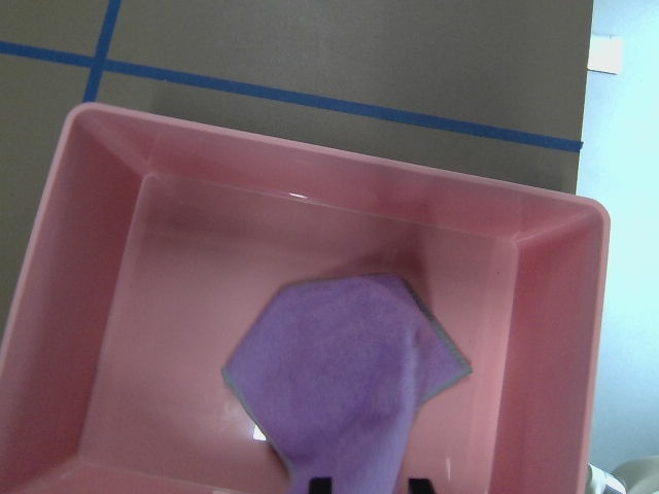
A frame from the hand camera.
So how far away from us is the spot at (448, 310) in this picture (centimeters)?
36.7 cm or so.
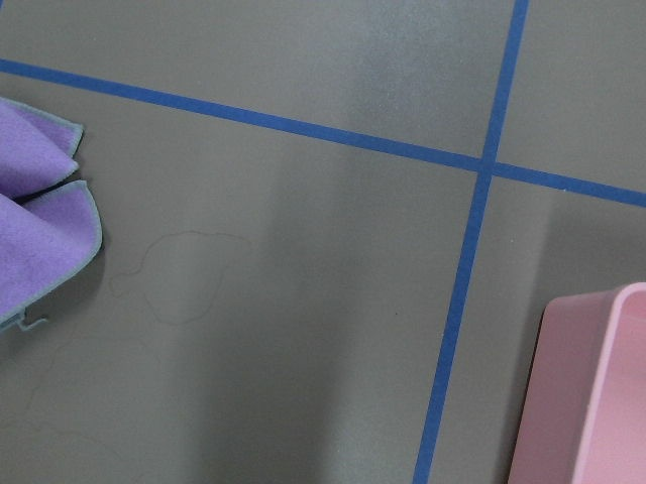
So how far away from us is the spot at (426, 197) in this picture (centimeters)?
33.7 cm or so.
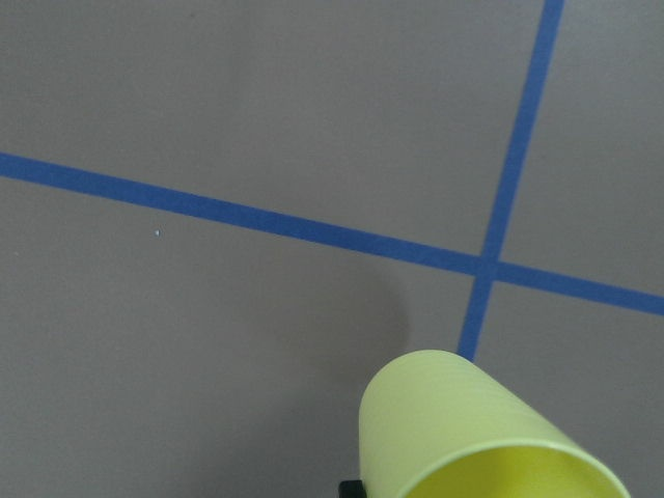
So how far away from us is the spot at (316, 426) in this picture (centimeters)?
27.9 cm or so.
